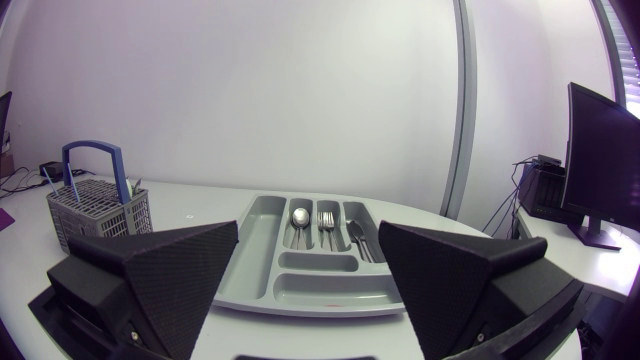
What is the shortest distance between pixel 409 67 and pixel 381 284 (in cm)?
78.0

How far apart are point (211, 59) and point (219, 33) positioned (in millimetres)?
103

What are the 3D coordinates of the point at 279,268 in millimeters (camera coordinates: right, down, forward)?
(-46, 146, 307)

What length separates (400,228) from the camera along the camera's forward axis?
0.268 ft

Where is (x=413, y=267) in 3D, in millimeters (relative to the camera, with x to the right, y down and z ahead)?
(37, 35, 70)

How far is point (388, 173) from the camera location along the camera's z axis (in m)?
0.847

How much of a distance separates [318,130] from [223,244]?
2.368 ft

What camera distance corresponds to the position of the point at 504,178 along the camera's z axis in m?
0.880

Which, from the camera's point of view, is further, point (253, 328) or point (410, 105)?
point (410, 105)

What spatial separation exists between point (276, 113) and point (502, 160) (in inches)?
43.92

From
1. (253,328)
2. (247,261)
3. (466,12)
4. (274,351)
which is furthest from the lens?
(466,12)

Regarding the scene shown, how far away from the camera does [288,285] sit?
301 millimetres

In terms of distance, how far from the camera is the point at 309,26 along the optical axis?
0.695 m

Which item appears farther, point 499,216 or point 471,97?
point 499,216

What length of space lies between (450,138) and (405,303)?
972mm

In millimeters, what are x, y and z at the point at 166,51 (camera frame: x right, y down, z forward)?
(-548, -445, 652)

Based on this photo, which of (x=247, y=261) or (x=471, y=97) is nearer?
(x=247, y=261)

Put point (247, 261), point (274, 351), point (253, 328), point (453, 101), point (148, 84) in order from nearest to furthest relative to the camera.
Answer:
1. point (274, 351)
2. point (253, 328)
3. point (247, 261)
4. point (148, 84)
5. point (453, 101)

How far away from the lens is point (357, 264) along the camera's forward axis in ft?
1.078

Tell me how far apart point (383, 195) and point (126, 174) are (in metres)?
1.085

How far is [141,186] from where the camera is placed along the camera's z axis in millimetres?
667

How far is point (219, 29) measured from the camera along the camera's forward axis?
0.661 metres

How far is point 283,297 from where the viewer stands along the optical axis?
0.291m
